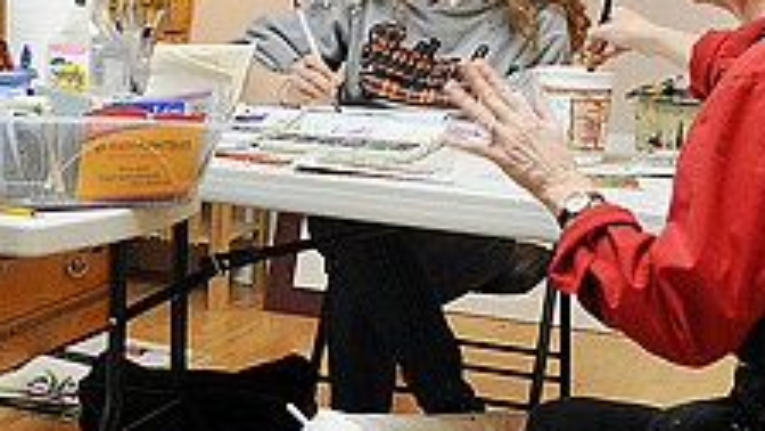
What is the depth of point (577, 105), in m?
2.602
